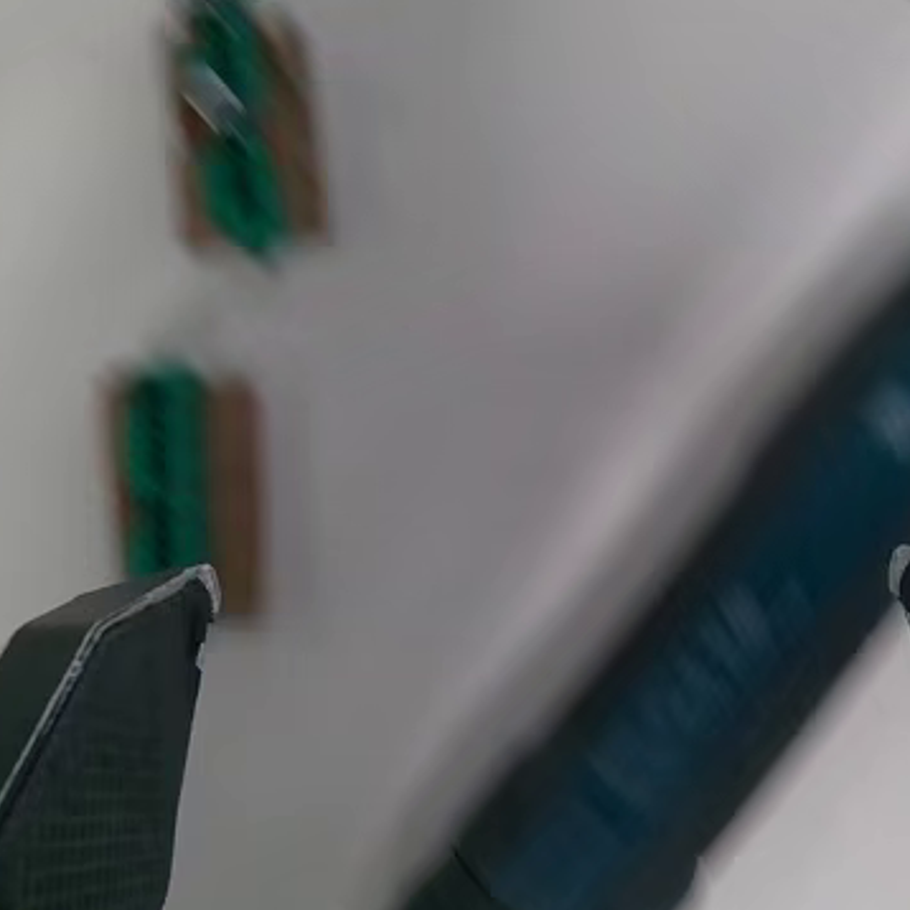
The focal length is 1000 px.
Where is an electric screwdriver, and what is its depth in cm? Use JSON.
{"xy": [573, 862], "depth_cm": 15.8}
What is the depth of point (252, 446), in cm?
18.3
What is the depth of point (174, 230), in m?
0.188
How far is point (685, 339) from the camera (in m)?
0.194
